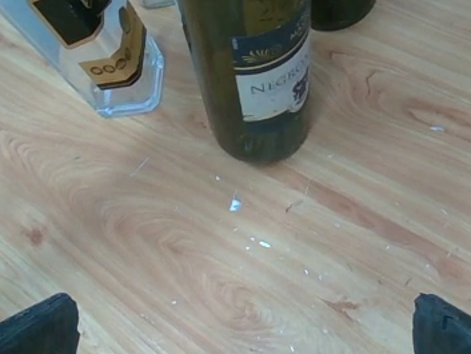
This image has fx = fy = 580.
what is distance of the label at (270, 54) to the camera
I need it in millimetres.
From where the picture was taken, the label at (270, 54) is about 329 millimeters away.

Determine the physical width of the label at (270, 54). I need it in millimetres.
The label at (270, 54) measures 47 millimeters across.

